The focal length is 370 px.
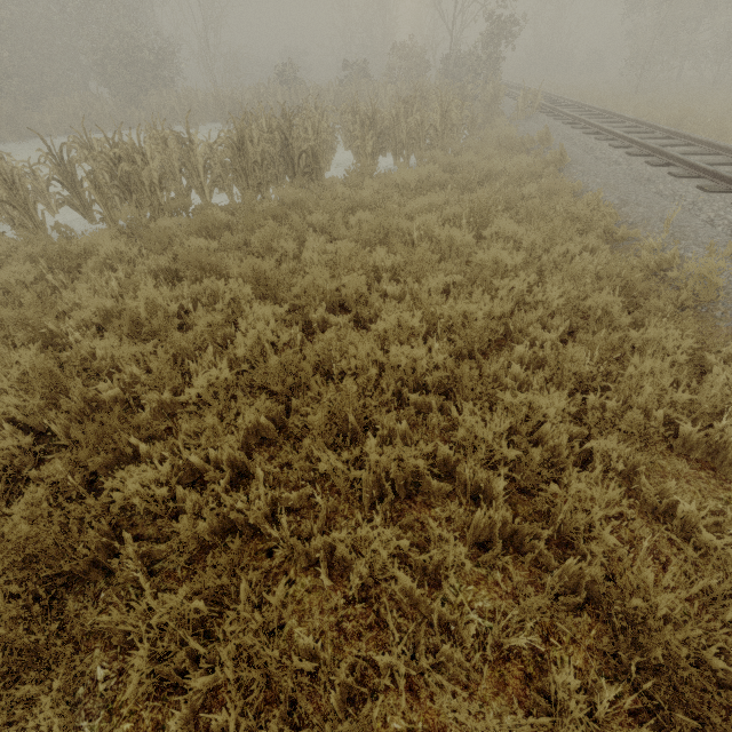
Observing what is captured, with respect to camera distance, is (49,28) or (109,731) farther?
(49,28)

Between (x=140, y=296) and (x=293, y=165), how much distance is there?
22.0ft

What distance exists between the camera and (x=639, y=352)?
14.4 ft

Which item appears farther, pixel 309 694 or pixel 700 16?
pixel 700 16

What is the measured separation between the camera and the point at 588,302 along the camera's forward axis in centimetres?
433

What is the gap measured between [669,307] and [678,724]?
4096 millimetres

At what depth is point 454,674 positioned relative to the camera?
2.16m

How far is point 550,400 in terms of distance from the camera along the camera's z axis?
3.20 metres

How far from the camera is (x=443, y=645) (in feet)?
7.75

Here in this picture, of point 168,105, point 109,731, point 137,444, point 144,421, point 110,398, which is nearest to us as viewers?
point 109,731

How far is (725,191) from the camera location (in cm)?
678

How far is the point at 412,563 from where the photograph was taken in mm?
2746

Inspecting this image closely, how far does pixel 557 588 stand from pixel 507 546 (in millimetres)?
483

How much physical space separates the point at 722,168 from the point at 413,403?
31.8 ft

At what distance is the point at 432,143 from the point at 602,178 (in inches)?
237

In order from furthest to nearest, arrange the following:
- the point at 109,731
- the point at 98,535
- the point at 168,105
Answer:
the point at 168,105
the point at 98,535
the point at 109,731

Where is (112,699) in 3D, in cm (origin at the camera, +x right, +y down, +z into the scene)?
(-154, 202, 222)

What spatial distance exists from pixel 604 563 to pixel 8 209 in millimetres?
12324

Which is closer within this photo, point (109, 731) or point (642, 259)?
point (109, 731)

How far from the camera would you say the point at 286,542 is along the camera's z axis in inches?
110

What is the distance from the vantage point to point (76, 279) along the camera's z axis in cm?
618

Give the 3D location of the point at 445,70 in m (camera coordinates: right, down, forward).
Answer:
(4.80, -17.85, 22.09)
